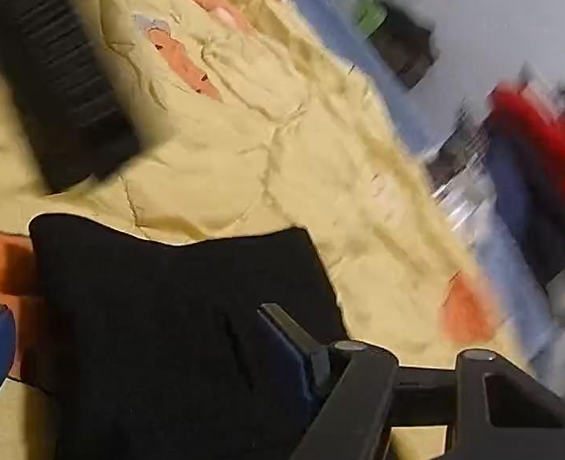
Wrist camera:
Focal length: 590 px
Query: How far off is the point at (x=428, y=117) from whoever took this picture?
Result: approximately 279.9 centimetres
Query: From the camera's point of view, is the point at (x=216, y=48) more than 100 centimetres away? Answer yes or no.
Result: no
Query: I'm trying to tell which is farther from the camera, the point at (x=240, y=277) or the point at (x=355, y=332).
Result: the point at (x=355, y=332)
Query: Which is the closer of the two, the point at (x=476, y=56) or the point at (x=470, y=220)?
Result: the point at (x=470, y=220)
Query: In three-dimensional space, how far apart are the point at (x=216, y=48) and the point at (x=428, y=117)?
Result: approximately 245.6 centimetres
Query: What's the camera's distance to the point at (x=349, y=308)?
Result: approximately 38.3 centimetres
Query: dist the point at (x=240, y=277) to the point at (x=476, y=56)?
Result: approximately 272.6 centimetres
